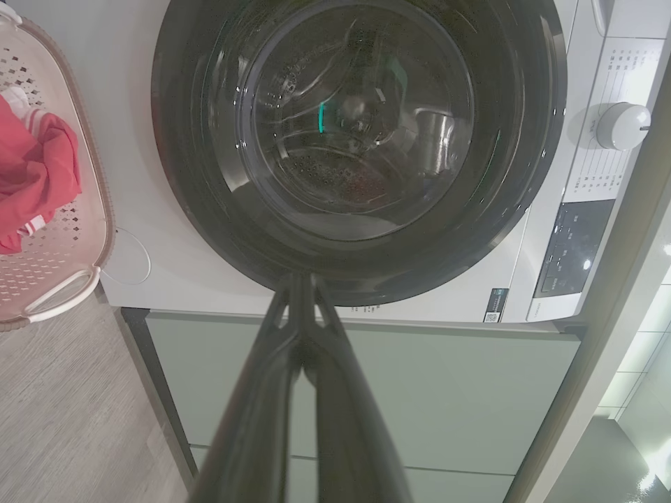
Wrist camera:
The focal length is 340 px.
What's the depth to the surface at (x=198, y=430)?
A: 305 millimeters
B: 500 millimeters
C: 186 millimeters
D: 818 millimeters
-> D
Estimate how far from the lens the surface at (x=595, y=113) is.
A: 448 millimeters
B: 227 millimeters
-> A
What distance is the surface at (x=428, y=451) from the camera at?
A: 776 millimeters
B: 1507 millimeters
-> A
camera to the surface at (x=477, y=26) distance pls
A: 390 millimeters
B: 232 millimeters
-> A
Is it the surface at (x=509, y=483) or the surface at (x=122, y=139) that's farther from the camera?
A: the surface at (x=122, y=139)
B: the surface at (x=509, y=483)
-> B
